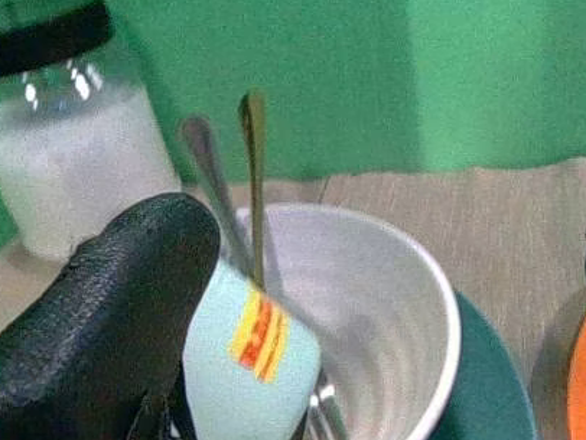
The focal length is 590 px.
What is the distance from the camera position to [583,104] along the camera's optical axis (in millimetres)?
347

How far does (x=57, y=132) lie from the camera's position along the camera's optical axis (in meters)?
0.324

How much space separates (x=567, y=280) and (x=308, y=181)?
0.610 ft

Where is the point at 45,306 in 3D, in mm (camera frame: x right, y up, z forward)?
(-28, -10, 70)

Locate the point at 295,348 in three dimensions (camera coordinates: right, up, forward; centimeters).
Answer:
(0.1, -4.3, 20.3)

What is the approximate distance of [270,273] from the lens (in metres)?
0.270

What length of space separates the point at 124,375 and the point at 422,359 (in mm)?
166

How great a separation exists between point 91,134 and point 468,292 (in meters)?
0.222

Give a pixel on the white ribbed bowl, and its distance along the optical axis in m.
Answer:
(391,319), 0.243 m

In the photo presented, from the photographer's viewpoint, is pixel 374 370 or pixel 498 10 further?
pixel 498 10

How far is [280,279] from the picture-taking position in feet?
0.900

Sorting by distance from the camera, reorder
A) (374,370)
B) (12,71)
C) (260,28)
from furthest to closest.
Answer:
(260,28)
(12,71)
(374,370)

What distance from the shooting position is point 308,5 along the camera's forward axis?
0.344 meters

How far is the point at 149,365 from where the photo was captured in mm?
78

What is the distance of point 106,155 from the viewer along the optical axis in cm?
34.2

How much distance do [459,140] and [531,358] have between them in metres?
0.169

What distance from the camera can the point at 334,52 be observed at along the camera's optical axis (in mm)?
359

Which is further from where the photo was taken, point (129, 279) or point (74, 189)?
point (74, 189)
